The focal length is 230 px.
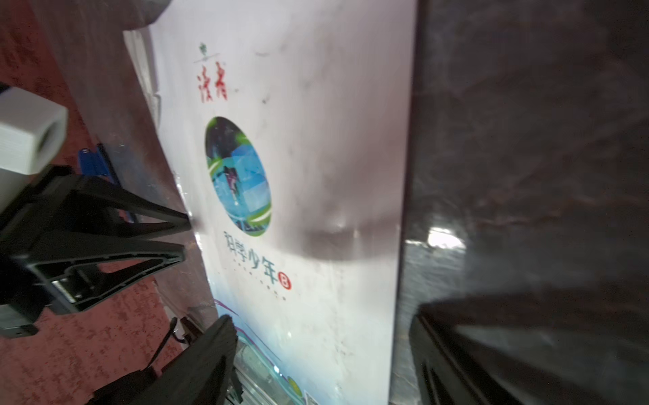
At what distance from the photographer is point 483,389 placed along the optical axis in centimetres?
6.3

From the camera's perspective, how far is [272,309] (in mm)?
170

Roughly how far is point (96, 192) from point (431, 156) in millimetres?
236

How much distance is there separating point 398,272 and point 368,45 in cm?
8.1

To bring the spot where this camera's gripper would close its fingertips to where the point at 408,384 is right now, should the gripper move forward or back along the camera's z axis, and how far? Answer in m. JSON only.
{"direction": "forward", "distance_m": 0.022}

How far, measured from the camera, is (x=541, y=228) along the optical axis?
2.49 inches

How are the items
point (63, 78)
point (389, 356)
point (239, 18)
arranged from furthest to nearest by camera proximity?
1. point (63, 78)
2. point (389, 356)
3. point (239, 18)

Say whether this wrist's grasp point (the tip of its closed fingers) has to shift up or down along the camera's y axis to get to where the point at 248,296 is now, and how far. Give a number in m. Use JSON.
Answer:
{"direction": "down", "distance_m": 0.026}

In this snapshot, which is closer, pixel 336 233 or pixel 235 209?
pixel 336 233

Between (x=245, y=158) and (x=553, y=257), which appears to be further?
(x=245, y=158)

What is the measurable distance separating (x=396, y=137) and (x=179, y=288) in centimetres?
46.5

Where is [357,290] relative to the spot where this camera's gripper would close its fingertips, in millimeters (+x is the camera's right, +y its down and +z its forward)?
(18, -8, 20)

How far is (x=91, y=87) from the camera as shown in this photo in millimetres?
328

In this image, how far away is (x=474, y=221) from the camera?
7.3 centimetres

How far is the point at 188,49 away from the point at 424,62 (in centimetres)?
12.4

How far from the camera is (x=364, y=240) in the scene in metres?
0.102

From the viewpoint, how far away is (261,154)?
0.376 ft

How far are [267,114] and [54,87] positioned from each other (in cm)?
68.5

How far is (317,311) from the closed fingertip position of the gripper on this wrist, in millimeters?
44

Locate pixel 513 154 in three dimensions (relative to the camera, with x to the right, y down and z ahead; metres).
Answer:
(0.052, -0.011, 0.062)

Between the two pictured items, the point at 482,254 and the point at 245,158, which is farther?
the point at 245,158

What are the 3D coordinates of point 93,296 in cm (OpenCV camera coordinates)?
(-17.2, 6.9, 17.3)

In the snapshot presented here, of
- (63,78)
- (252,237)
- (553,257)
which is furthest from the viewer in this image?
(63,78)

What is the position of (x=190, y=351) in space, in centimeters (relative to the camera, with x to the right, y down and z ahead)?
(-4.2, 4.5, 7.3)

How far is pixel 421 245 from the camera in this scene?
0.287 feet

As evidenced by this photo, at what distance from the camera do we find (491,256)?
7.4cm

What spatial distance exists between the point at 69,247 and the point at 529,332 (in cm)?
24.2
